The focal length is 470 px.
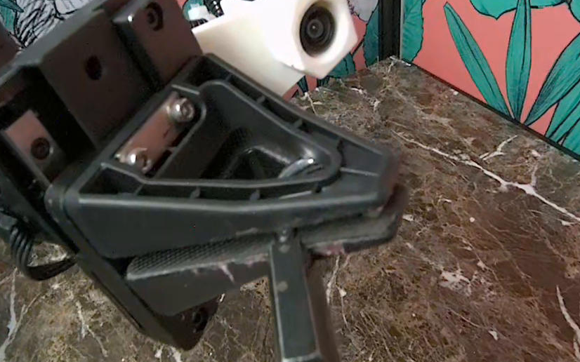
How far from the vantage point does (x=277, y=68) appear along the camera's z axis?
196mm

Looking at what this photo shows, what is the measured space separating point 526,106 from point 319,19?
57.5 centimetres

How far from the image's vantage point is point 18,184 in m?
0.132

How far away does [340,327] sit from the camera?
1.520 feet

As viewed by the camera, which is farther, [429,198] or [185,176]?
[429,198]

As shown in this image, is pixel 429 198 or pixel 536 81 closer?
pixel 429 198

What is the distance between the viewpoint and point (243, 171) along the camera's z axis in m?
0.154

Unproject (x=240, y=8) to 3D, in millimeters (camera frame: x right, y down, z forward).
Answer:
(-21, -67, 189)

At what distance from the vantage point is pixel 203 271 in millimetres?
127

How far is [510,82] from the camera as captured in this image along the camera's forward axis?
0.680m

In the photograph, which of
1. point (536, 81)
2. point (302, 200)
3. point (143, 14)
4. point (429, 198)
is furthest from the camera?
point (536, 81)

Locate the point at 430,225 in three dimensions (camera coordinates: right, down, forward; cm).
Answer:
(15.9, 4.6, 54.4)

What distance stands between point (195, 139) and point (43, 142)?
0.138 ft

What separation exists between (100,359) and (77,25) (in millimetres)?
412

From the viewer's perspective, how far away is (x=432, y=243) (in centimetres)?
52.4

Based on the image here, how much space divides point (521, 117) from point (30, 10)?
2.229ft

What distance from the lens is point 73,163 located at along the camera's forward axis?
13.3 centimetres

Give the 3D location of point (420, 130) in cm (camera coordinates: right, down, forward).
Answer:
(18.5, -6.9, 67.3)

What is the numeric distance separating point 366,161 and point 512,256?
0.445m

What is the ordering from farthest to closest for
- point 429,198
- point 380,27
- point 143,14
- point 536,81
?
point 380,27 > point 536,81 > point 429,198 > point 143,14

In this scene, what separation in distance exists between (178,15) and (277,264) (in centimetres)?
8.4

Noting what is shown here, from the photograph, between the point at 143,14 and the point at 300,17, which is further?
the point at 300,17

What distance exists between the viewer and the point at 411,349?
1.443 ft
